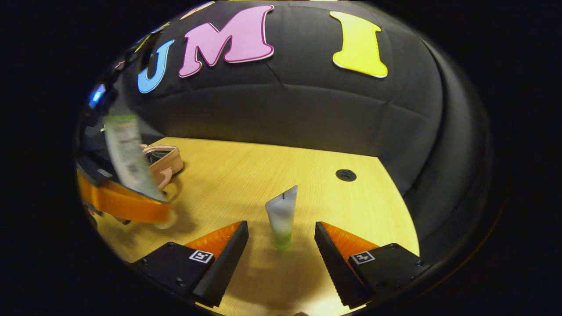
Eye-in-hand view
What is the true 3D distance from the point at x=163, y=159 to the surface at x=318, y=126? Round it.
44 centimetres

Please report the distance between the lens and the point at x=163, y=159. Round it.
26 centimetres

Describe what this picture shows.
A wide-angle view from a gripper with black and orange fingers shows a light wooden table with a few items on it, in front of a dark backdrop with large colourful letters.

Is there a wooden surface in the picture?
Yes, there is a light wooden tabletop.

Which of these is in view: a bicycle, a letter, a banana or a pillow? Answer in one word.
Letter

